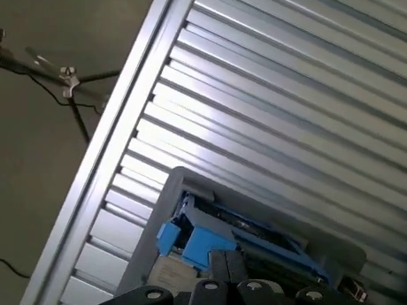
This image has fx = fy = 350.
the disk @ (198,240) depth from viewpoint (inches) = 7.6
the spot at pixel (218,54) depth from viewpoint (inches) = 13.8
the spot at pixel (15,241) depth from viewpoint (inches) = 46.3
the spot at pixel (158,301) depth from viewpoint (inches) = 3.9
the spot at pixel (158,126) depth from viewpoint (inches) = 13.9
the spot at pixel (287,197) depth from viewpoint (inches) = 14.0
